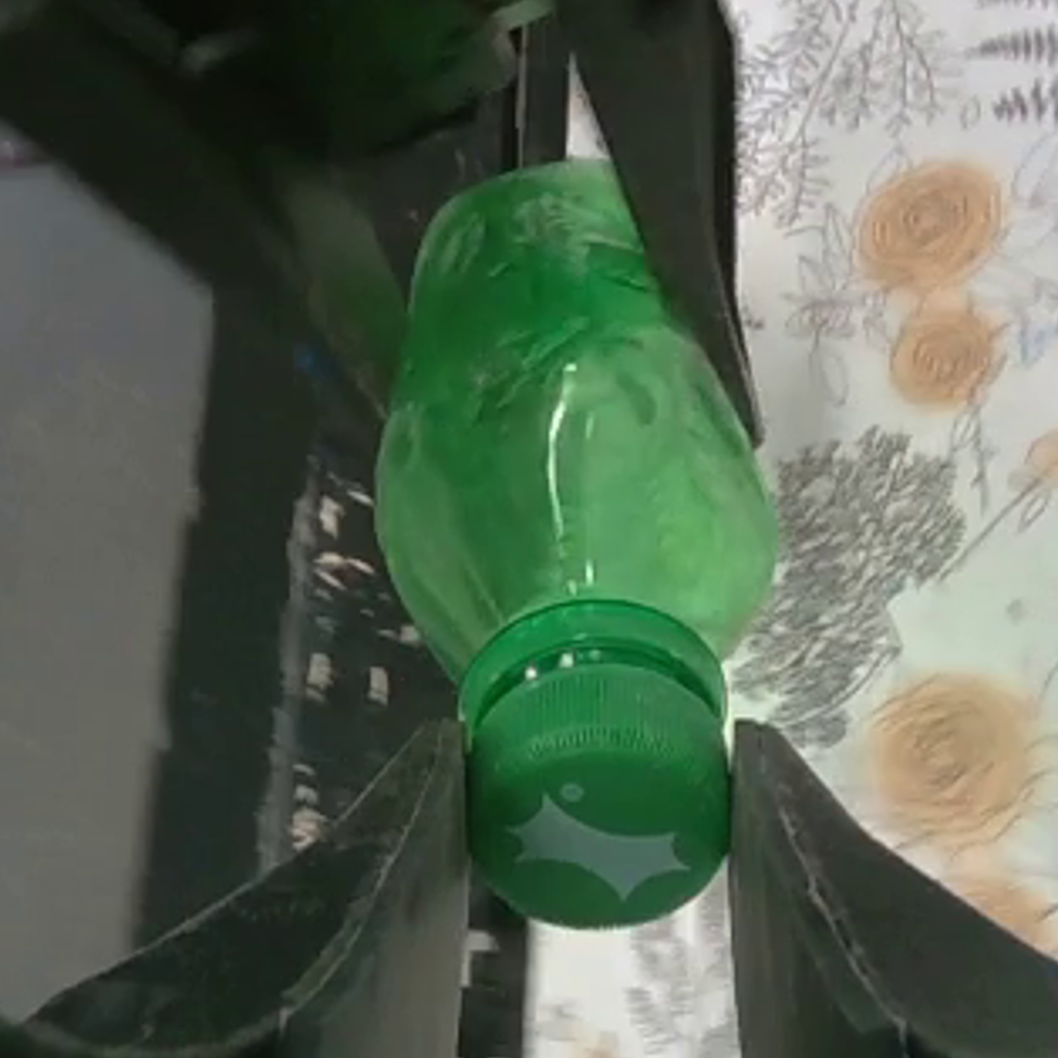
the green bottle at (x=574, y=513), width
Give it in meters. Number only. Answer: 0.053
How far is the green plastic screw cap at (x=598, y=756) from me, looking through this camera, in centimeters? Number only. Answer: 14.2
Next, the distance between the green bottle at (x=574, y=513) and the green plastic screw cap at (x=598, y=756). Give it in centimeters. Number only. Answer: 3.6
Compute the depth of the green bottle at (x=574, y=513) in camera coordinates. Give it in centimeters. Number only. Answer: 16.6
